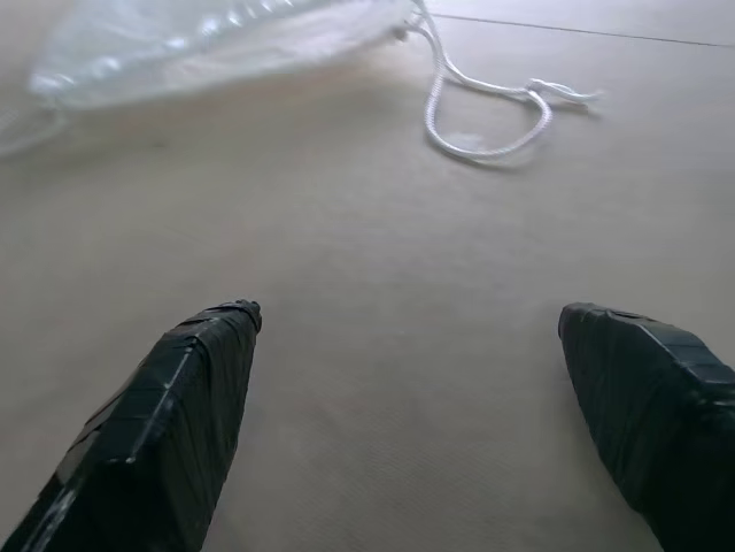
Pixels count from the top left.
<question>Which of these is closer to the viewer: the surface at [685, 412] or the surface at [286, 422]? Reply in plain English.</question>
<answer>Closer: the surface at [685, 412]</answer>
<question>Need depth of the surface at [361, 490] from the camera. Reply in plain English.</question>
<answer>3.5 inches.</answer>
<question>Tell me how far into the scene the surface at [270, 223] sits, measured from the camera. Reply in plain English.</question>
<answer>5.8 inches, roughly.</answer>
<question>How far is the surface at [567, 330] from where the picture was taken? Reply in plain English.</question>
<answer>It's about 3.7 inches away.</answer>
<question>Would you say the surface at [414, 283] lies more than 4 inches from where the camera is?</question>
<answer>Yes.</answer>
